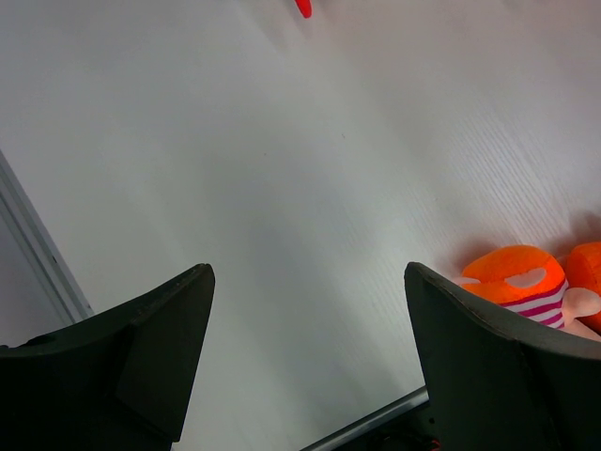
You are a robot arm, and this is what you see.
Operator: In the actual world, the spot at (x=228, y=74) is how far from the orange-shorted doll near (x=521, y=287)?
(1) 52.0 inches (2) 13.9 inches (3) 7.2 inches (4) 26.9 inches
Robot: 2
Operator: In the actual world, the spot at (x=562, y=150) is how far from the spot at (x=388, y=414)?
(1) 25.3 inches (2) 12.9 inches
Robot: 2
Operator: In the actual world, the spot at (x=122, y=309) is how far from the spot at (x=277, y=60)?
(1) 3.1 inches (2) 14.1 inches (3) 5.1 inches (4) 8.5 inches
Robot: 2
Operator: In the actual world, the spot at (x=523, y=327) is how far from the spot at (x=2, y=309)?
(1) 68.6 inches (2) 20.1 inches (3) 126.8 inches (4) 37.2 inches
Robot: 2
Operator: What's the range from the camera to the orange-shorted doll near (x=521, y=287)?
(1) 42.9 inches (2) 11.7 inches (3) 22.4 inches (4) 6.1 inches
Robot: 2
